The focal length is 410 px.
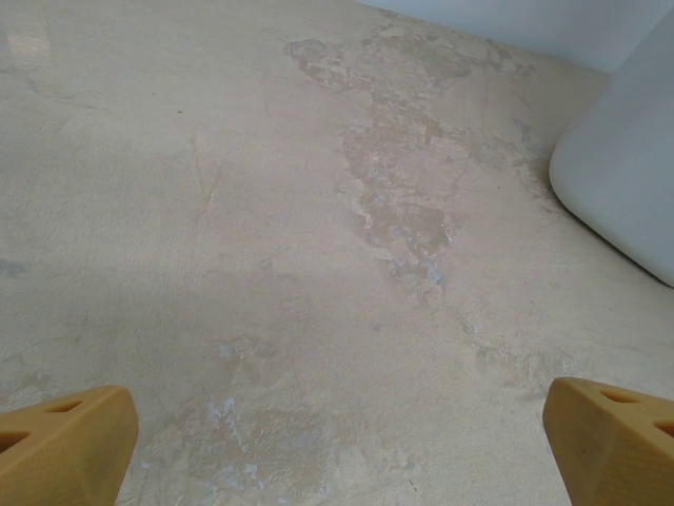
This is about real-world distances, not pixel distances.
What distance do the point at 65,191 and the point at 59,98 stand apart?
84 millimetres

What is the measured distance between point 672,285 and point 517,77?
32.2 centimetres

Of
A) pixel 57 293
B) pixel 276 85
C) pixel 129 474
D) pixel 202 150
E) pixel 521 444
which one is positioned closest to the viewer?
pixel 129 474

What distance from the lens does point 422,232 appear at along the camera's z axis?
32.4 centimetres

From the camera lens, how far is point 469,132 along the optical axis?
429 millimetres

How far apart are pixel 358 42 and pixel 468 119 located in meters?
0.15

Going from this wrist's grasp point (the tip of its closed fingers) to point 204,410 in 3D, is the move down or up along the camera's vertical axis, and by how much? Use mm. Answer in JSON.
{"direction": "down", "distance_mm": 45}

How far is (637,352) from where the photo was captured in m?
0.33

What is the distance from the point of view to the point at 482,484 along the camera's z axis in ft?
0.75

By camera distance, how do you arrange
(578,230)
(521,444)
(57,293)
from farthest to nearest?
(578,230) > (521,444) > (57,293)

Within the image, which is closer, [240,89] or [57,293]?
[57,293]

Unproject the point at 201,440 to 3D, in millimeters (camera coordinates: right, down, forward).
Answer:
(-63, 91, 195)

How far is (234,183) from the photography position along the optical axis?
11.40 inches

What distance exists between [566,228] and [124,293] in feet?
1.24

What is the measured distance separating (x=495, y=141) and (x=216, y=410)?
38.2 centimetres

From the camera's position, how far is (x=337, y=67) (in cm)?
41.6

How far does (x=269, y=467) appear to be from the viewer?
19.8 cm

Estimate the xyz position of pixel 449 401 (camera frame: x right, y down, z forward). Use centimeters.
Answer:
(7.1, 9.2, 25.0)

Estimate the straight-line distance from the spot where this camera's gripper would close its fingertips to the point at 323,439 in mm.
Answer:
137

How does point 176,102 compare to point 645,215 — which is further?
point 645,215

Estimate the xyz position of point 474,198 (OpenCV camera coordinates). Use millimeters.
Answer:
(128, -46, 369)

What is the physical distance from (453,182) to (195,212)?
8.97 inches

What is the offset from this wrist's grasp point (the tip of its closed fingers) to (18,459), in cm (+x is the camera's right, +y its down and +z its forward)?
(-5.0, -0.2, -3.1)

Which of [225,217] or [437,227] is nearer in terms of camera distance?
[225,217]

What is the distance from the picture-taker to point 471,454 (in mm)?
235

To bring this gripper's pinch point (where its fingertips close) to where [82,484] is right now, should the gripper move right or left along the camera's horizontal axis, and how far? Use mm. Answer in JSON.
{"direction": "left", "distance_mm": 48}

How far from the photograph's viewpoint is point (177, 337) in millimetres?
219
